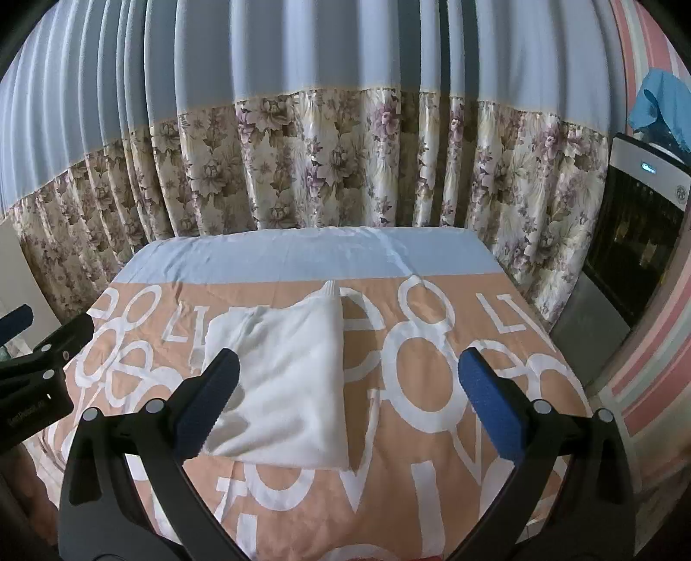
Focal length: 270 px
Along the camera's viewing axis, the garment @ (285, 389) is 29.6 cm out.
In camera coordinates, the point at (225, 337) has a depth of 33.1 cm.
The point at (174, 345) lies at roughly 39.0 cm from the camera.
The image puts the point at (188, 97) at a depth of 60.0 cm.
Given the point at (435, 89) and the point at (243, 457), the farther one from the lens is the point at (435, 89).
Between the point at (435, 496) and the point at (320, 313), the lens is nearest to the point at (435, 496).
